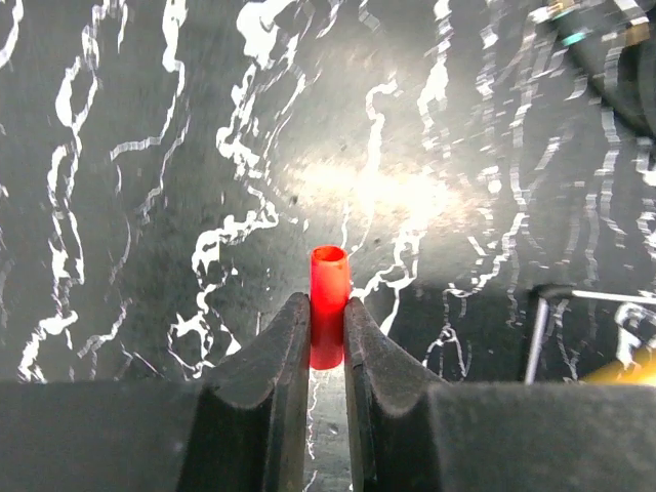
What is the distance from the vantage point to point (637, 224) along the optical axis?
0.336 meters

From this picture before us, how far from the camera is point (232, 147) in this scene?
291 millimetres

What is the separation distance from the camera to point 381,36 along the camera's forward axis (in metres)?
0.302

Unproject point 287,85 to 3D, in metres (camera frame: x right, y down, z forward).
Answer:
(-0.027, -0.106, 0.295)

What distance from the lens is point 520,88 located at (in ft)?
1.042

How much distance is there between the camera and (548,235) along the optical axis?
1.069 ft

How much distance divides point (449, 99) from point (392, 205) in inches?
3.35

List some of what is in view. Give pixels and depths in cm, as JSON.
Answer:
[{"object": "small red cap", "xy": [329, 269], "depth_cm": 13.0}]

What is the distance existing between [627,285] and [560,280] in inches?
2.32

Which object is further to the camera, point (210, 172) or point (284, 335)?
point (210, 172)

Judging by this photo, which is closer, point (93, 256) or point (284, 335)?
point (284, 335)

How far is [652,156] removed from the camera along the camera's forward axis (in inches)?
13.19

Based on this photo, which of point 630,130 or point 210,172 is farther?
point 630,130

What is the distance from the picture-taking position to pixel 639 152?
0.333m

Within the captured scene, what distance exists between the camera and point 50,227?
27.8 cm

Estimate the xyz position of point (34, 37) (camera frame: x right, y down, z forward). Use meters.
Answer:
(-0.181, -0.128, 0.272)

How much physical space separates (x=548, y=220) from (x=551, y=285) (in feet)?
0.157

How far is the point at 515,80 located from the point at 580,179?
89 mm
